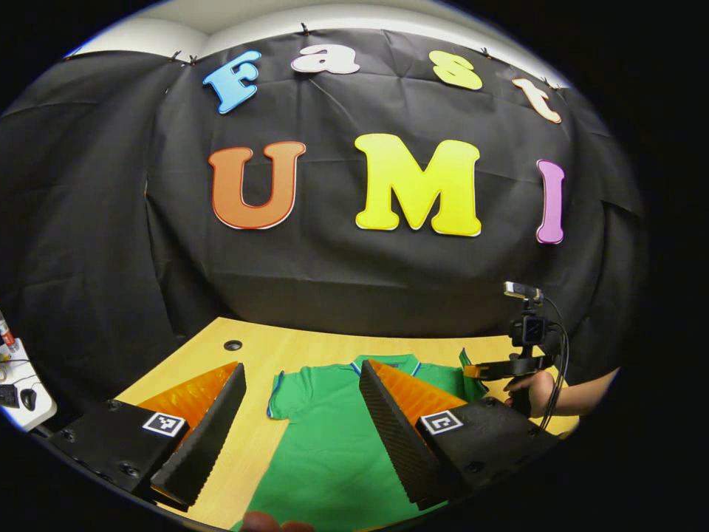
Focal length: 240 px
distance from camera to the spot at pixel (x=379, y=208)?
About 39.6 centimetres.
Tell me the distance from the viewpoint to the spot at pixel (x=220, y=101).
Roughly 33.2 centimetres from the viewpoint.
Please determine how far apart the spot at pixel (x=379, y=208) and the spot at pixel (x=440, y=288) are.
~20.2 centimetres
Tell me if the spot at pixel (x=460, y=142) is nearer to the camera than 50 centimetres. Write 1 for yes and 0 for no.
1
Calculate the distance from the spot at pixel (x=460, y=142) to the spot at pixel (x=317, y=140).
Around 26.6 centimetres, point to point.
